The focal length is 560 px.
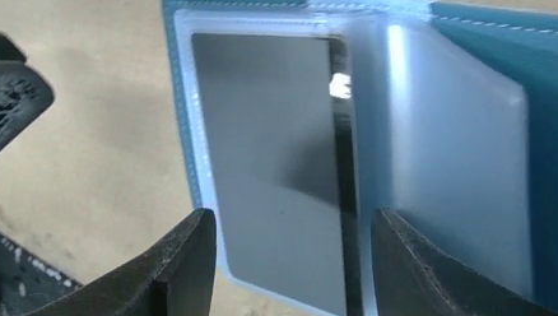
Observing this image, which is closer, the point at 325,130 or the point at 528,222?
the point at 528,222

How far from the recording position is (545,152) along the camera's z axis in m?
0.123

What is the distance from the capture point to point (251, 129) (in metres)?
0.166

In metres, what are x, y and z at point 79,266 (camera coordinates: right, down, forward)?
(-0.109, 0.060, 0.305)

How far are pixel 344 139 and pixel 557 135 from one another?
5.2 centimetres

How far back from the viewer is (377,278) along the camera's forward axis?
0.441 feet

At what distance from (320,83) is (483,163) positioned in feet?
0.152

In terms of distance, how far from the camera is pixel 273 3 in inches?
6.26

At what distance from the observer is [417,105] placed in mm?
134

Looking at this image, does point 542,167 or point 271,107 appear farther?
point 271,107

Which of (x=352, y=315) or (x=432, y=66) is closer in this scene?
(x=432, y=66)

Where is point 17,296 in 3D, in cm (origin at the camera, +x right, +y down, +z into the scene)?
(-17.4, 9.2, 37.3)

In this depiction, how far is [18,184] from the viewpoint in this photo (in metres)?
0.314

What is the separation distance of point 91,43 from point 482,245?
0.167 m

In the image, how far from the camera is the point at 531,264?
12.5cm

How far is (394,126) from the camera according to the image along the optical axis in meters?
0.140

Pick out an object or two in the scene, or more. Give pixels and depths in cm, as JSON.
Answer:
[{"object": "silver-grey credit card", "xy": [270, 153], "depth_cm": 16.5}]

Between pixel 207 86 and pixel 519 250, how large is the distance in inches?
3.93
